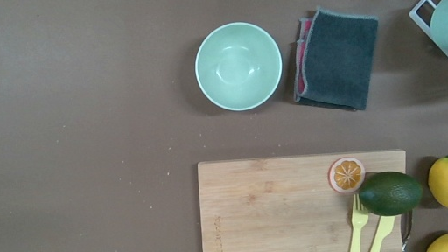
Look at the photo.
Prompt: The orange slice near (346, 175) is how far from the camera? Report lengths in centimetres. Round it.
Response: 53 cm from the camera.

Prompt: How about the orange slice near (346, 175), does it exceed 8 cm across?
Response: no

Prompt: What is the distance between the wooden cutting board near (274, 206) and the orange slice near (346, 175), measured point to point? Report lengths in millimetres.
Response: About 122 mm.

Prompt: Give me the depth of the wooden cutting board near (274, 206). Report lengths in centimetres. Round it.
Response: Roughly 54 cm from the viewpoint.

